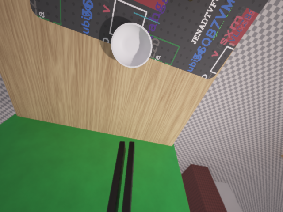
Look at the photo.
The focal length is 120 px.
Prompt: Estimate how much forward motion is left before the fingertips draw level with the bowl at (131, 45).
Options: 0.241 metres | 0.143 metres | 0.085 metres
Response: 0.241 metres

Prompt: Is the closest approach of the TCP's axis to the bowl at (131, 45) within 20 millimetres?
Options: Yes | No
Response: No

